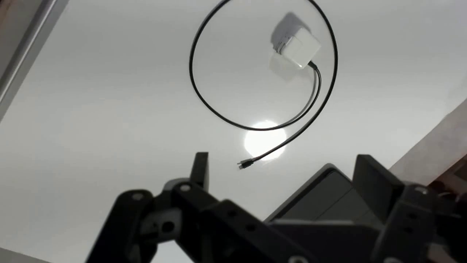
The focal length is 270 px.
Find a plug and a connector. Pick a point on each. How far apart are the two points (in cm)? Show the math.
Plug: pixel (299, 46), depth ≈ 36.5 cm
Connector: pixel (249, 162), depth ≈ 46.3 cm
Difference in the image plane ≈ 18.0 cm
Depth difference = 46.3 - 36.5 = 9.8 cm
Straight-line distance = √(difference in the image plane² + depth difference²) = √(18.0² + 9.8²) = 20.5 cm
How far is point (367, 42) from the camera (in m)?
0.411
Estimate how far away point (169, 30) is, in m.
0.352
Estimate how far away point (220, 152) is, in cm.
44.9
